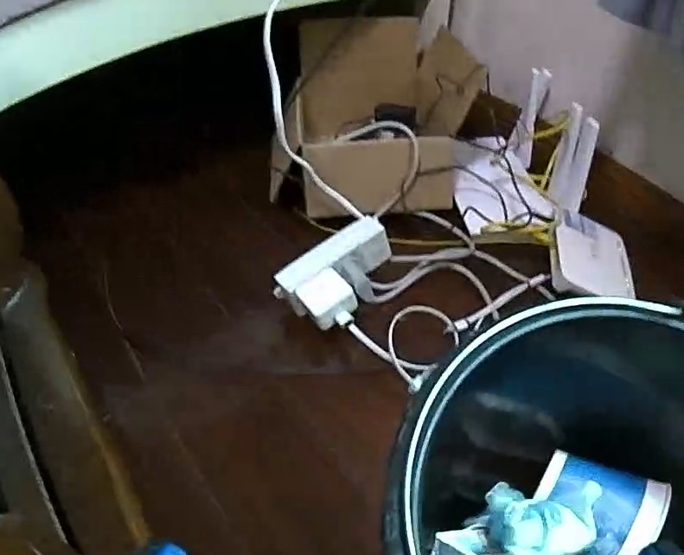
Q: How much further away from here is the cardboard box seen at column 373, row 149 than the light blue face mask seen at column 533, row 516, in millimetres? Tell me briefly.
A: Looks like 380 millimetres.
Q: How much further away from here is point column 653, row 61 than the wooden table leg seen at column 15, row 357, in millimetres? Tell me briefly.
A: Looks like 127 millimetres.
Q: How much further away from here is the power strip seen at column 334, row 275 than point column 186, row 459, in millimetres? Tell me briefly.
A: Looks like 91 millimetres.
Q: How much further away from here is point column 218, row 235 than point column 619, row 412, in millimetres? Tell me briefly.
A: Looks like 414 millimetres.
Q: How much further away from here is point column 42, row 72 than point column 668, row 27, in millimetres? Tell me briefly.
A: Looks like 85 millimetres.
Q: Distance of point column 663, row 510 from the lens, in millimetres? Tell me briefly.
A: Approximately 263 millimetres.
